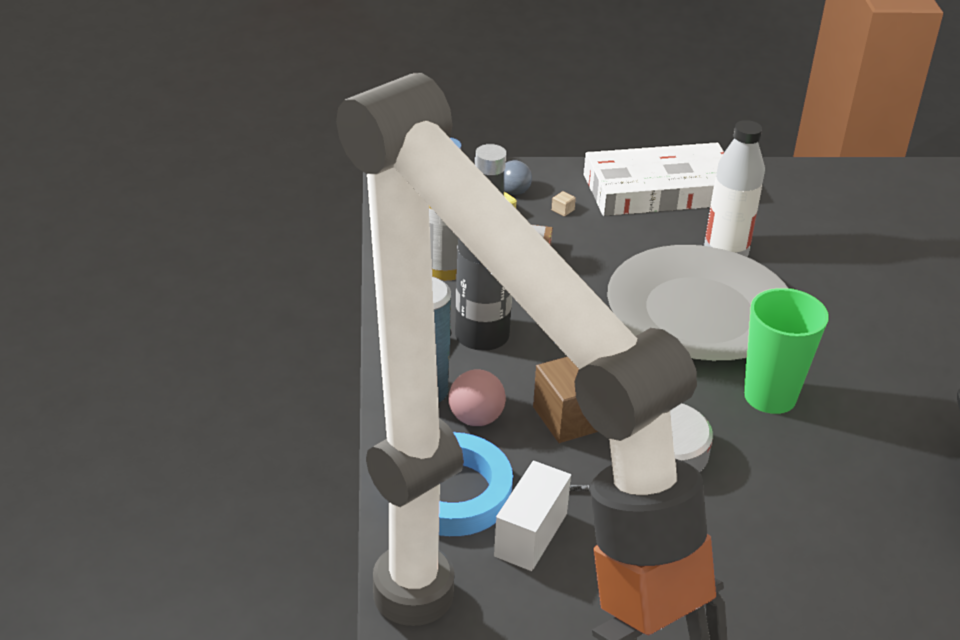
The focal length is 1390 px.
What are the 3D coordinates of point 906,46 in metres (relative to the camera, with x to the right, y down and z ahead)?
(0.748, -0.480, 2.436)

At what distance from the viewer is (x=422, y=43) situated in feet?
11.689

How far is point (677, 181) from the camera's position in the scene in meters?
1.712

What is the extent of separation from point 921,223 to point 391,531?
34.86 inches

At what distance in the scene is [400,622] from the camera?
119.6 centimetres

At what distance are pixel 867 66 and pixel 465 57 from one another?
129.7 centimetres

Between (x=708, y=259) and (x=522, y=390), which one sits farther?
(x=708, y=259)

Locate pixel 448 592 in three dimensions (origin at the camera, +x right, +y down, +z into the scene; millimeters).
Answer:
(-27, 235, 1197)

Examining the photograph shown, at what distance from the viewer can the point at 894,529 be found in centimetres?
131.2

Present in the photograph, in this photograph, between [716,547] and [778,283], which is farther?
[778,283]

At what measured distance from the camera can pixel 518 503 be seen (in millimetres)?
1249

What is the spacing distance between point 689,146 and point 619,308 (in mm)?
339

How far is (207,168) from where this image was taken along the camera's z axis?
3.065 meters

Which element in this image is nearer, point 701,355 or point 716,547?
point 716,547

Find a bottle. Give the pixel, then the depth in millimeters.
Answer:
[737,191], 1578 millimeters

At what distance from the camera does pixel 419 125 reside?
36.53 inches

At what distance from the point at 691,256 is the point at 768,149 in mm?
1679

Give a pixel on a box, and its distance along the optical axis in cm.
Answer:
(653, 178), 171.5 cm

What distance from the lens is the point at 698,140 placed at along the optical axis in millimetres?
3236
